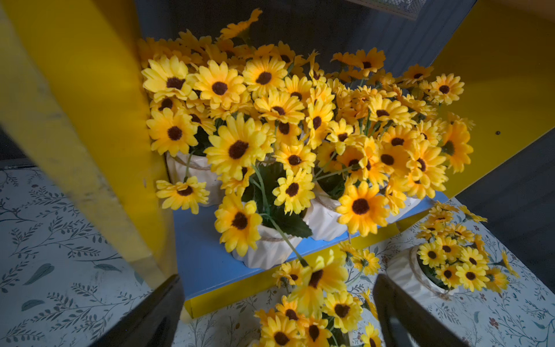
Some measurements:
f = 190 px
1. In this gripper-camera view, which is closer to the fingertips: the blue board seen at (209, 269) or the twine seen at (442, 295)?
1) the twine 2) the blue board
2
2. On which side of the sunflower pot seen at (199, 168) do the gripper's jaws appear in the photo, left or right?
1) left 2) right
2
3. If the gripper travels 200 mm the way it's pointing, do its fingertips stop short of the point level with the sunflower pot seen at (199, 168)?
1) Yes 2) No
2
